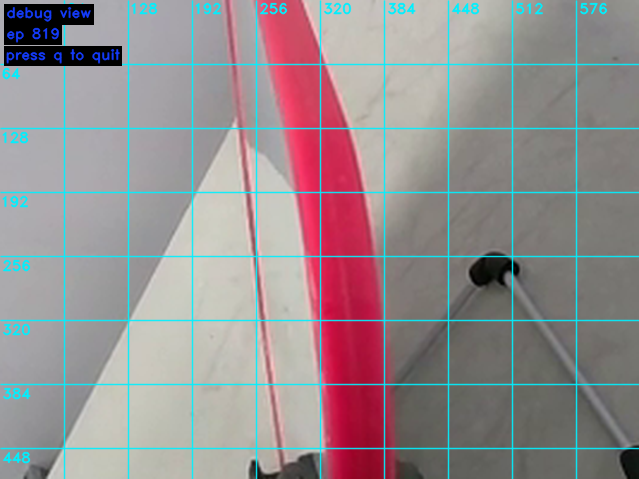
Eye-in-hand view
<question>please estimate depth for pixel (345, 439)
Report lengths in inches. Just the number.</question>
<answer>4.0</answer>
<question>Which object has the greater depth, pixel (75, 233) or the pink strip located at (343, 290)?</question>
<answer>pixel (75, 233)</answer>
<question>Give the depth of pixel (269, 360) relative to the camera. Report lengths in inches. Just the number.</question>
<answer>22.1</answer>
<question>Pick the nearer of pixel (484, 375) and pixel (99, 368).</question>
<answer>pixel (484, 375)</answer>
